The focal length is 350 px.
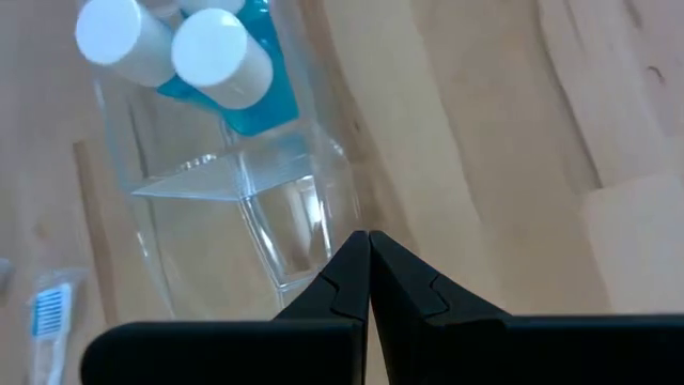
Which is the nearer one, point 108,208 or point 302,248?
point 302,248

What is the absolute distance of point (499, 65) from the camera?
174mm

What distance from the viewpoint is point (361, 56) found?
0.188m

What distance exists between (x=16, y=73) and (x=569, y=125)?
33.4 cm

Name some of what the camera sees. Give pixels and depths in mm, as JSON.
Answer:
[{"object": "box", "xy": [241, 203], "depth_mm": 196}, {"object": "bottles", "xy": [214, 74], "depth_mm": 103}]

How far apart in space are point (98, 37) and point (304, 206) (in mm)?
114

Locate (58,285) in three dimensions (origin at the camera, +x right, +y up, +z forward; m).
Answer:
(-0.167, -0.056, 0.204)

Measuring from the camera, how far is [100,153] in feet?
0.702

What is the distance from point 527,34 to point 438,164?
3.05 inches

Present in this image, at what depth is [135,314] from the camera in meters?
0.203

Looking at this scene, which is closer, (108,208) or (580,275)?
(580,275)

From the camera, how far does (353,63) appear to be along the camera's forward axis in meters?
0.188

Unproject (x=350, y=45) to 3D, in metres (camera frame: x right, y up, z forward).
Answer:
(0.006, 0.079, 0.189)

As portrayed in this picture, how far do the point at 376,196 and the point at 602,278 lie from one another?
112 mm

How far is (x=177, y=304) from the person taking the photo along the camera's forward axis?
199mm

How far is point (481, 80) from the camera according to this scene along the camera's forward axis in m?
0.175

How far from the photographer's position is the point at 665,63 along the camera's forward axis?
0.530 feet
